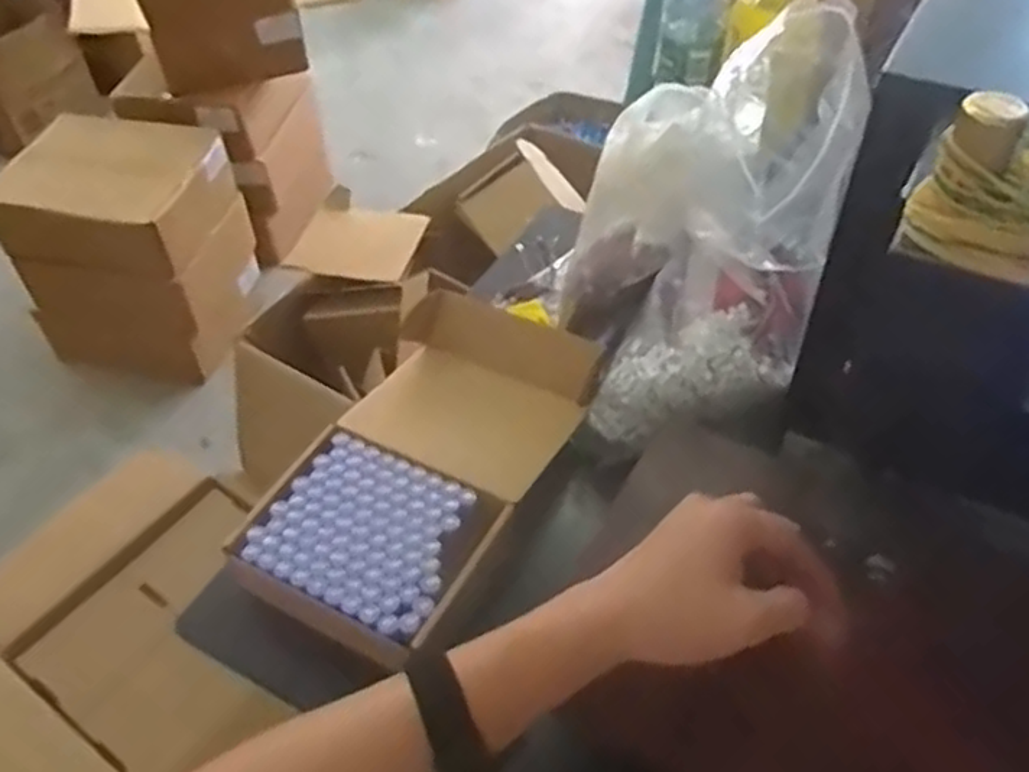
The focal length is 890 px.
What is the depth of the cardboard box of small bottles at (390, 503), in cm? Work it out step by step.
Endpoints: (500, 308), (319, 632)
True size ≈ 29.4 cm
Apparent size = √((500 − 319)² + (632 − 308)²) = 371 px
Depth = focal length × true size ÷ apparent size = 890 × 29.4 ÷ 371 = 70.5 cm
